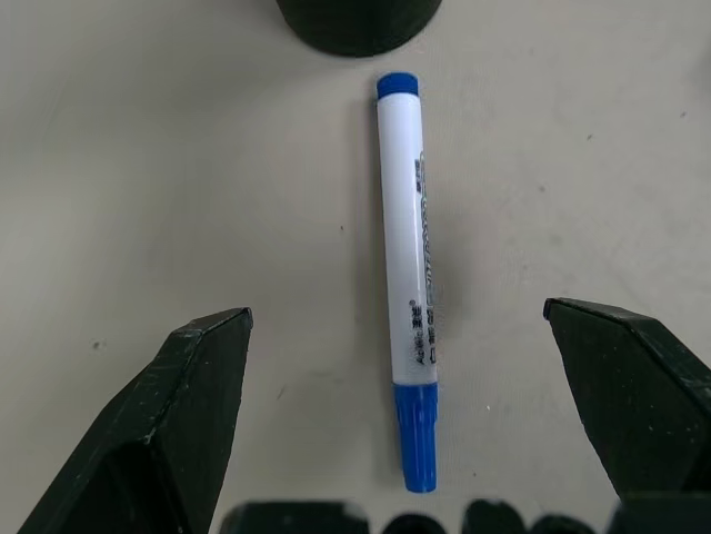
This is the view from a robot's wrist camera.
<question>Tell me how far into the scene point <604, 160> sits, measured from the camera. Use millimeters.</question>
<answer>141 mm</answer>
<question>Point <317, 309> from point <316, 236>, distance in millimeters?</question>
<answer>24 mm</answer>
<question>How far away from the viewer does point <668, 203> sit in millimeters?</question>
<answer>139 mm</answer>
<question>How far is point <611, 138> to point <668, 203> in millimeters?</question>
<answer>27 mm</answer>
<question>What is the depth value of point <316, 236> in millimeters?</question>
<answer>146 mm</answer>
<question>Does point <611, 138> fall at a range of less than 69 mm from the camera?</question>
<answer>no</answer>
